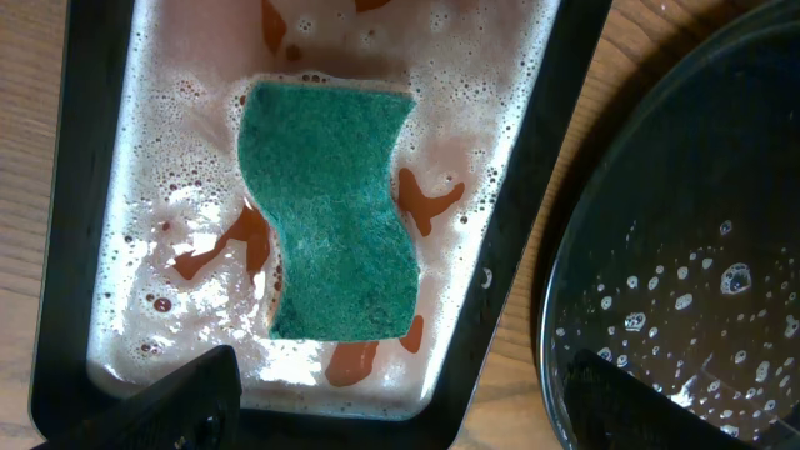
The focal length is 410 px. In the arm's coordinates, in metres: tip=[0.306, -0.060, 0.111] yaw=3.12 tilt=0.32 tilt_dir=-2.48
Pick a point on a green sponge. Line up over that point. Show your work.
Green sponge: at (334, 219)
Spot straight below the gripper: (350, 250)
Gap right in the image ≈ -0.006 m
Gap up in the image ≈ 0.015 m
Image right, in the arm's axes = (cos(yaw), sin(yaw)) = (cos(3.12), sin(3.12)) = (-1.000, 0.022)
Image up, in the arm's axes = (-sin(yaw), cos(yaw)) = (-0.022, -1.000)
Move = gap right × image right + gap up × image up = -0.006 × (-1.000, 0.022) + 0.015 × (-0.022, -1.000) = (0.006, -0.015) m
New position = tip + move = (0.306, -0.060) + (0.006, -0.015) = (0.312, -0.075) m
Length of the move = √(0.006² + (-0.015)²) = 0.016 m
Lined up before moving (within 0.02 m)? 0.016 < 0.02, so yes
